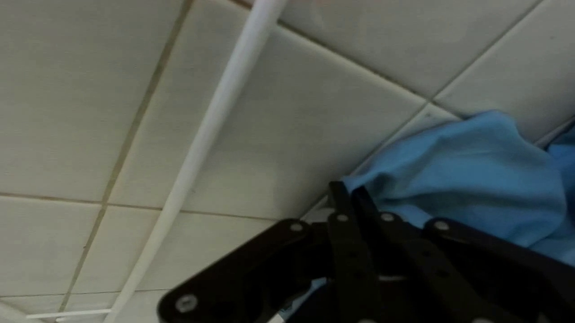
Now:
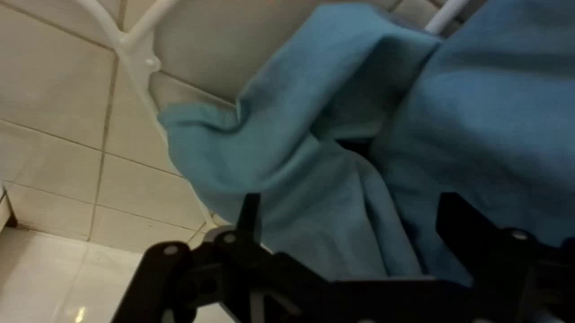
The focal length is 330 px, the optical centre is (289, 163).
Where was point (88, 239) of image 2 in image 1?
out of view
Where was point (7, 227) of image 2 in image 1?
out of view
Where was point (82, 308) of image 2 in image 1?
out of view
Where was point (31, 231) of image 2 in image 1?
out of view
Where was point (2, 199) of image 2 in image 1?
out of view
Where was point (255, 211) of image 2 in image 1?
on the gripper
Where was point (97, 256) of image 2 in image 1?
out of view
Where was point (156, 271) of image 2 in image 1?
on the gripper
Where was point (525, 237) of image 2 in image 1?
on the gripper
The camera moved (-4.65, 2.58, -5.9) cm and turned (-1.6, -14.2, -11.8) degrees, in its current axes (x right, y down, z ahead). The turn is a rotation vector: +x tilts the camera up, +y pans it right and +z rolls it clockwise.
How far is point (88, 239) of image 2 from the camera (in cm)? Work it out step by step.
Same point in image 1: out of view, so can't triangulate
Depth ≈ 44.5 cm
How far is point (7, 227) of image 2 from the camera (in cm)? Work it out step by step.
Same point in image 1: out of view, so can't triangulate
Depth ≈ 42.2 cm
